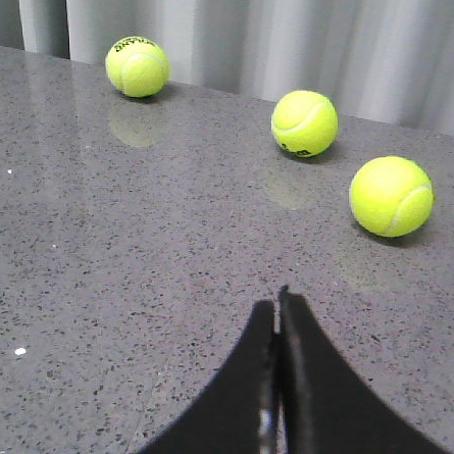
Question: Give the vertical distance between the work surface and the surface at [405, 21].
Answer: 0.120 metres

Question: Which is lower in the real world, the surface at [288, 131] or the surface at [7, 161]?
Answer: the surface at [7, 161]

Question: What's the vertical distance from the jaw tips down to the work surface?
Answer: 0.157 metres

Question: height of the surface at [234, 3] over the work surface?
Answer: 0.101 metres

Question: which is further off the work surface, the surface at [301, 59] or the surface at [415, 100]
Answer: the surface at [301, 59]

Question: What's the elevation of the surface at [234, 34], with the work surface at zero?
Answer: 0.065 metres

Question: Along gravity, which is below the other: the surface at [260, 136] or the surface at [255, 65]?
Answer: the surface at [260, 136]

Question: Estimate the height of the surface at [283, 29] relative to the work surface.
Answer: 0.087 metres

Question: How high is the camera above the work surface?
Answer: 0.247 metres

